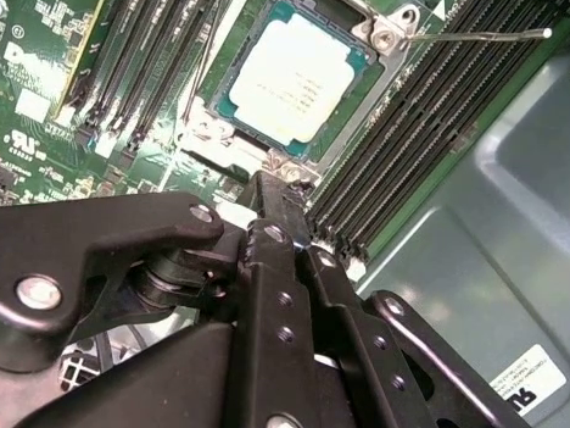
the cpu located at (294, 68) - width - 44 millimetres.
